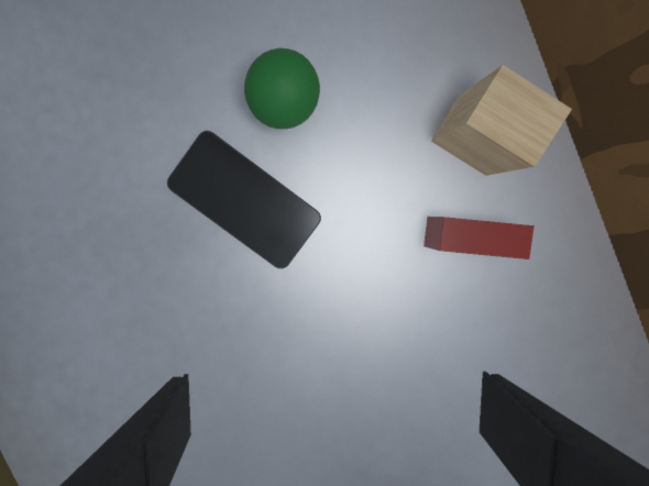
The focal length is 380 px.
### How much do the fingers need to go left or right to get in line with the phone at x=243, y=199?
left by 5.9 cm

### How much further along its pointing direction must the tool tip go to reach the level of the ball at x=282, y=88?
23.1 cm

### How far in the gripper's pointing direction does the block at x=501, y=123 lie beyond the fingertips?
21.7 cm

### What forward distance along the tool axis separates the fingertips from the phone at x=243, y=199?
28.4 cm

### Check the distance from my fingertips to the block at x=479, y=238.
29.1 cm

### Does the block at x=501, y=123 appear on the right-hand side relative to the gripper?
yes

